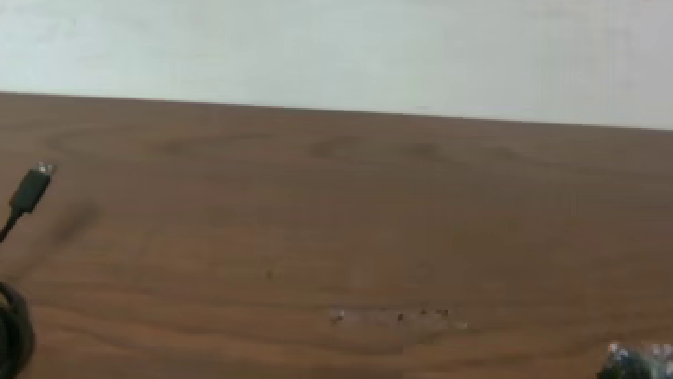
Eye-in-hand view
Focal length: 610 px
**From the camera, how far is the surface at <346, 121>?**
About 59.4 centimetres.

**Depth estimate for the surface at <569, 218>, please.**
About 47.1 centimetres.

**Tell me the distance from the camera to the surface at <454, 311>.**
About 37.1 centimetres.

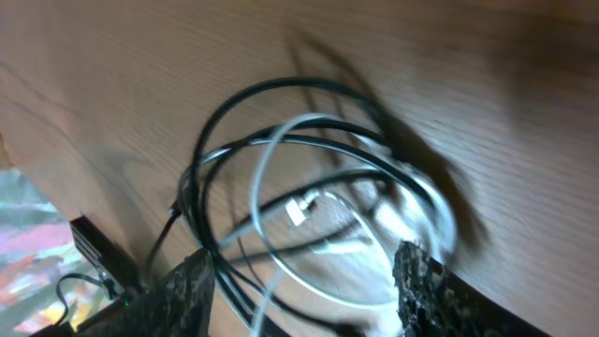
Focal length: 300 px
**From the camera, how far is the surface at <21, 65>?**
About 43.8 centimetres.

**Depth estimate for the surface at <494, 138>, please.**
About 12.8 centimetres.

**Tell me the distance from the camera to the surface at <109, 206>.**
About 41.7 centimetres.

